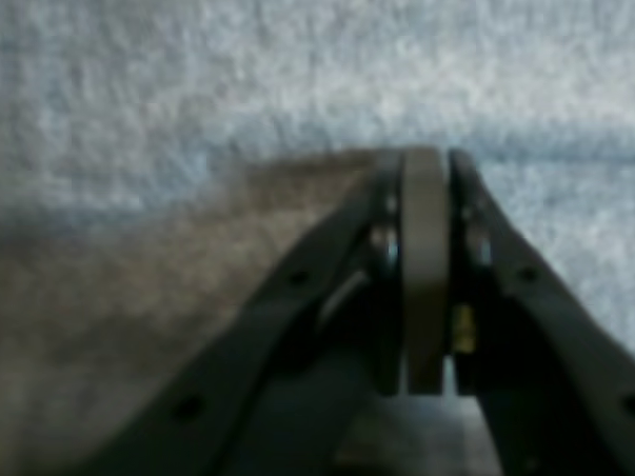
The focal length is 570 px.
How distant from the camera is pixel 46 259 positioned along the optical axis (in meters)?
0.152

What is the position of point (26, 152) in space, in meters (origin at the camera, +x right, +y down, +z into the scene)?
(-0.065, -0.020, 0.145)

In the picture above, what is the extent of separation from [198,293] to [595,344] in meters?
0.097

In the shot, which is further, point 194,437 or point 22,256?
point 22,256

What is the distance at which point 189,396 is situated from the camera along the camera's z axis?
2.68 inches

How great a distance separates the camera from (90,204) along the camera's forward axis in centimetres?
14.5

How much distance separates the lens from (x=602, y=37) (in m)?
0.131

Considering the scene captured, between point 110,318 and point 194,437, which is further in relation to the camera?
point 110,318

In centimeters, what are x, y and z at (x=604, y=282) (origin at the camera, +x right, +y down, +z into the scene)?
(7.1, 1.1, 13.1)

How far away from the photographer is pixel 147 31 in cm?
14.2

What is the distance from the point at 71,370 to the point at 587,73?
5.67 inches

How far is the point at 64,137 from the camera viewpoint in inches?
5.62

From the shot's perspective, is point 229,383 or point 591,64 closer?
point 229,383

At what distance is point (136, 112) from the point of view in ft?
0.465

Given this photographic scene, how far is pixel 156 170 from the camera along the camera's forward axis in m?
0.142

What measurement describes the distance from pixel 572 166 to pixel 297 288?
85mm

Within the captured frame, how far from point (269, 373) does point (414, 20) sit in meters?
0.098

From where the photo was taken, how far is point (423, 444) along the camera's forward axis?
12.7 cm

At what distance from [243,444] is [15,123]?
0.112 m

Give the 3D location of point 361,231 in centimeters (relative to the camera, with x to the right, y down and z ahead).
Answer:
(0.8, -0.1, 9.6)

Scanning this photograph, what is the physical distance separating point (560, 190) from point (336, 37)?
0.066 meters
